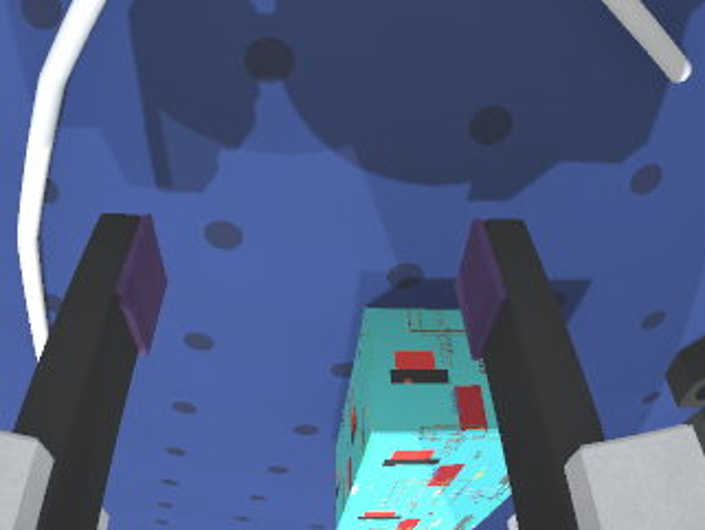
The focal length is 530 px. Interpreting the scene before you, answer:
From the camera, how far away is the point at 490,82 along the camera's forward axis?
10.3cm

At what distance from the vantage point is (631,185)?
125 millimetres

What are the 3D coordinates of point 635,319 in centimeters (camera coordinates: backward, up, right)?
(-17.0, -2.3, 10.1)

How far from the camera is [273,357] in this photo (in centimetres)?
17.3

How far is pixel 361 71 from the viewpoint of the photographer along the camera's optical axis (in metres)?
0.101

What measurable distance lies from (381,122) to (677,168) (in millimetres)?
83

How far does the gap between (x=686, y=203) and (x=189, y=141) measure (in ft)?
0.445

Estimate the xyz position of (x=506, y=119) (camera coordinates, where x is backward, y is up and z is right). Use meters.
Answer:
(-0.110, 0.031, 0.035)

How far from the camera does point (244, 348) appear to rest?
0.169 m

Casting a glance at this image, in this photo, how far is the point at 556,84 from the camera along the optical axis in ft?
0.340

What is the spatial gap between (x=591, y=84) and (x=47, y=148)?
12.5cm

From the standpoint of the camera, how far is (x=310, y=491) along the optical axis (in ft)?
0.892

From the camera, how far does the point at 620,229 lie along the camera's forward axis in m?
0.137
